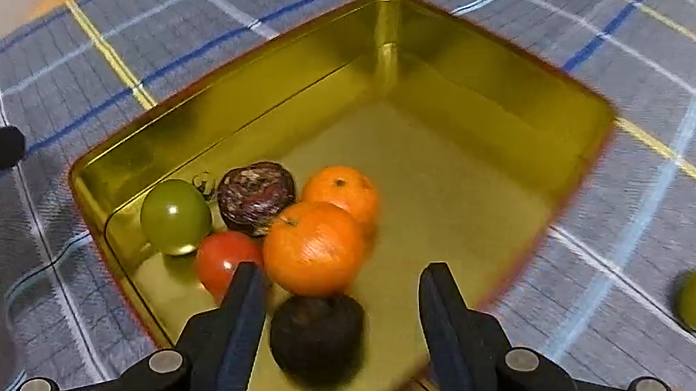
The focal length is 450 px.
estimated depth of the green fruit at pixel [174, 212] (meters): 0.197
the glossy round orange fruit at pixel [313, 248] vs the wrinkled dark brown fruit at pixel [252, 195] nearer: glossy round orange fruit
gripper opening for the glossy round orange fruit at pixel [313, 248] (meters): 0.038
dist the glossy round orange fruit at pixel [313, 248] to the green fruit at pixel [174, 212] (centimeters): 7.3
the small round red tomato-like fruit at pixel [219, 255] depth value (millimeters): 186
